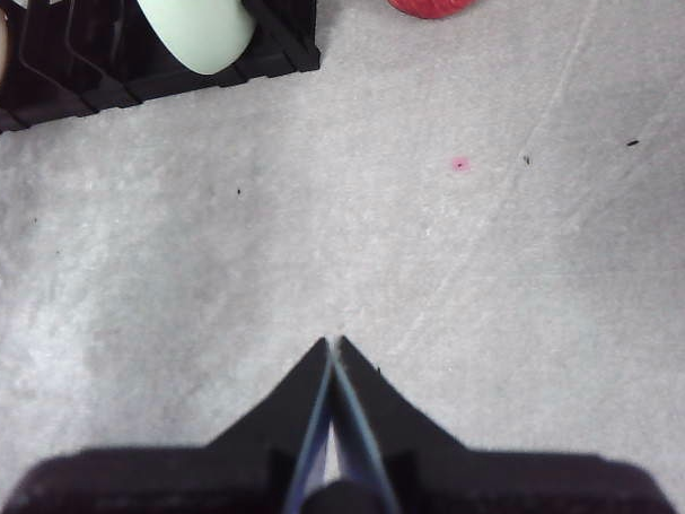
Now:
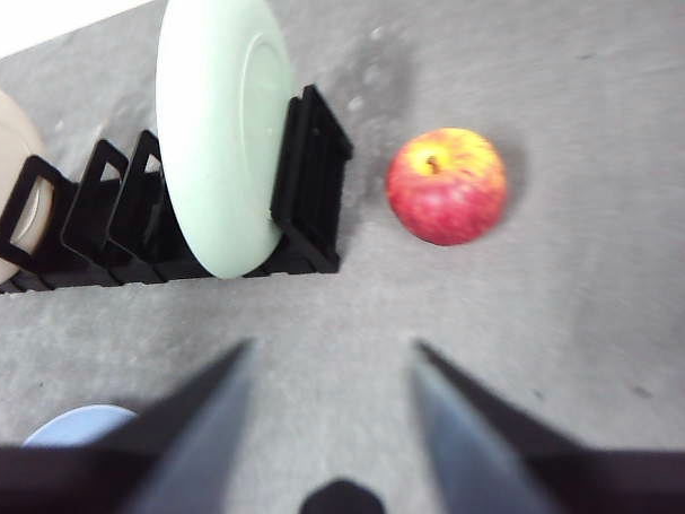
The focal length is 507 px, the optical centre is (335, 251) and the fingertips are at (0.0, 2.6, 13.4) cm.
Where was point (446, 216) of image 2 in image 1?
out of view
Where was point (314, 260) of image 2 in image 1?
[292, 54]
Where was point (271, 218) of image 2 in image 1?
out of view
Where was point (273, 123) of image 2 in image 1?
out of view
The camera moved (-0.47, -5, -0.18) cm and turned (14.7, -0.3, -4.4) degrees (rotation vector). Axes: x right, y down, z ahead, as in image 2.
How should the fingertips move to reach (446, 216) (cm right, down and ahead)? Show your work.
Same point in image 1: out of view, so can't triangulate
Estimated depth ≈ 30.8 cm
Right of the camera = (x − centre x) × depth ÷ focal length = (446 − 335) × 30.8 ÷ 507 = 6.7 cm
Down from the camera = (y − centre y) × depth ÷ focal length = (216 − 251) × 30.8 ÷ 507 = -2.1 cm
From the fingertips = (right, down, depth) − fingertips = (6.7, -2.1, 30.8) − (0.0, 2.6, 13.4) = (6.7, -4.7, 17.4) cm
Would the fingertips close on that exact spot? no
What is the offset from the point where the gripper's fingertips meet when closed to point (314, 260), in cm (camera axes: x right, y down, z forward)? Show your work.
Same point in image 1: (292, 54)
Lens distortion: small
Corrected for the turn = (292, 54) rotated by (-14.7, 0.3, 4.4) degrees = (307, 190)
Shift in y = 190 − 260 = -70 px
Pixels from centre = 190 − 251 = -61 px
Depth = (focal length × move down − pixels from centre × move ahead) ÷ shift = (507 × (-5) − (-61) × (-0.18)) ÷ (-70) = (-2535 − 10.98) ÷ (-70) = -2545.98 ÷ (-70) = 36.4 cm
Right of the camera = (x − centre x) × depth ÷ focal length = (314 − 335) × 36.4 ÷ 507 = -1.5 cm
Down from the camera = (y − centre y) × depth ÷ focal length = (260 − 251) × 36.4 ÷ 507 = 0.6 cm
From the fingertips = (right, down, depth) − fingertips = (-1.5, 0.6, 36.4) − (0.0, 2.6, 13.4) = (-1.5, -2.0, 23.0) cm
Would the fingertips close on that exact spot? no
